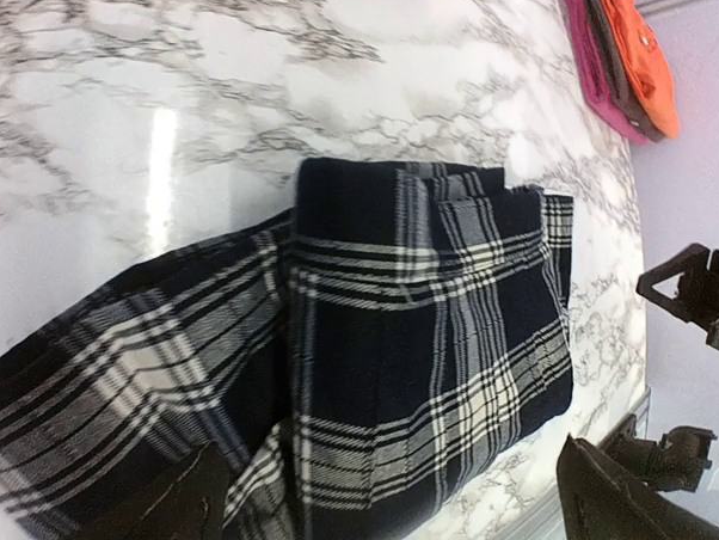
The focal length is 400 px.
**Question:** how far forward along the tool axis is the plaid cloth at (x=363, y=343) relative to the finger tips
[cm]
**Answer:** ~5.1 cm.

